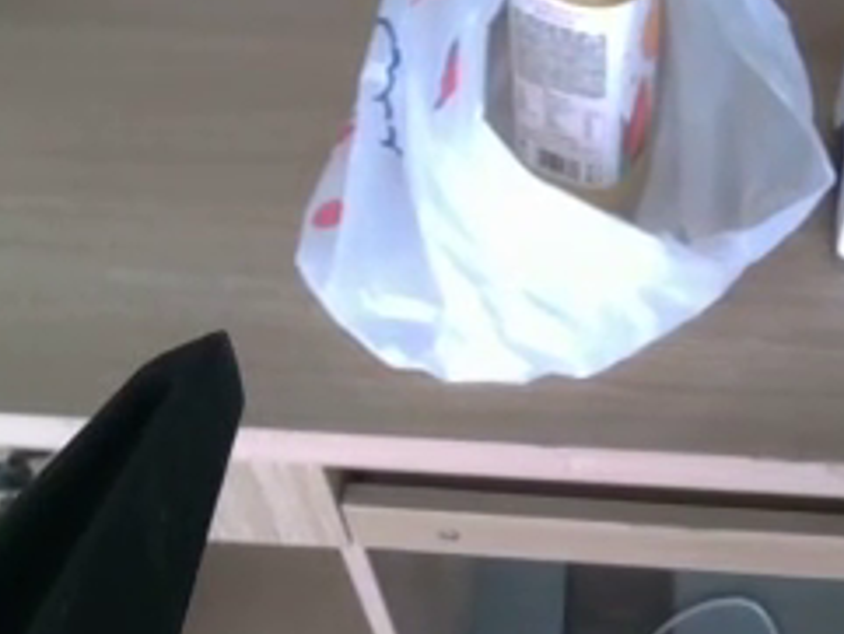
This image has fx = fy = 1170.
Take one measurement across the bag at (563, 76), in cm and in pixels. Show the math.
True size ≈ 21.6 cm
Edge pixels: (379, 17), (826, 160)
Apparent size = √((826 − 379)² + (160 − 17)²) = 469 px
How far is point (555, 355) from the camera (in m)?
0.496
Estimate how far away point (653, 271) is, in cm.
46.6
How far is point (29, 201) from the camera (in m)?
0.595
